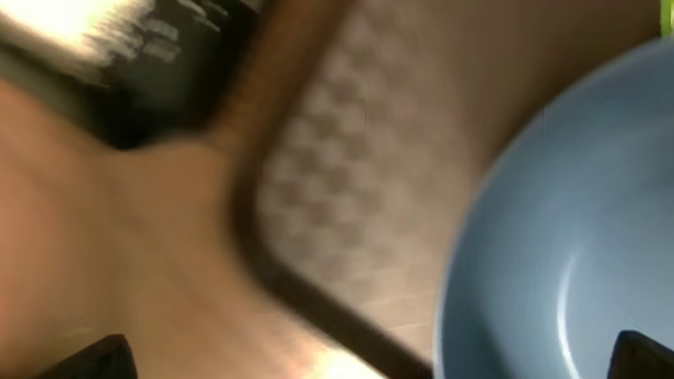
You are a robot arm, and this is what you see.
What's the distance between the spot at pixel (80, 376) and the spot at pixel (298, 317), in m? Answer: 0.169 metres.
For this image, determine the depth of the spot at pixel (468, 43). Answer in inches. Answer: 8.5 inches.
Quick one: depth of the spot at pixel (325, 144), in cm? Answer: 23.4 centimetres.
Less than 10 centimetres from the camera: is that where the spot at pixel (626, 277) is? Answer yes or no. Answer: No.
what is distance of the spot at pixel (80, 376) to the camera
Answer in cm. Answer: 8.0 centimetres.
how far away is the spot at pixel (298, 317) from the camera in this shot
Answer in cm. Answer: 24.5 centimetres.
